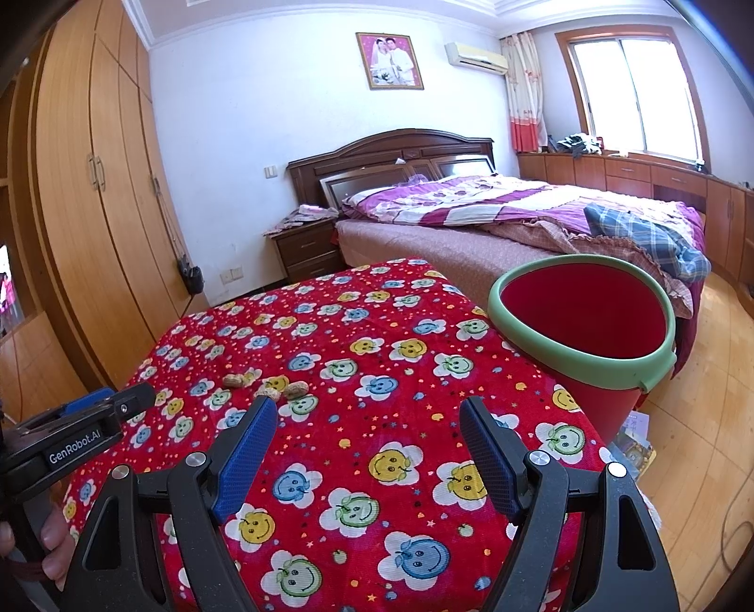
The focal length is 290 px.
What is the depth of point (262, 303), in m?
0.528
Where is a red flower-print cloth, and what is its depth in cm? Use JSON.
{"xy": [367, 509], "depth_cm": 15.6}
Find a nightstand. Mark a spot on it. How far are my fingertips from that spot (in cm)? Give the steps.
Where the fingertips would meet: at (373, 402), depth ~ 12.9 cm
Nightstand: at (307, 253), depth ~ 187.5 cm
Forward = object depth - fingertip depth = 187.5 - 12.9 = 174.6 cm
Right of the fingertips ~ -42.3 cm
Down from the fingertips ~ -49.1 cm
Distance = sqrt(forward**2 + right**2 + down**2) = sqrt(174.6**2 + (-42.3)**2 + (-49.1)**2) = 186.2 cm
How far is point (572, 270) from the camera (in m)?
0.352
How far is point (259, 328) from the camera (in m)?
0.435
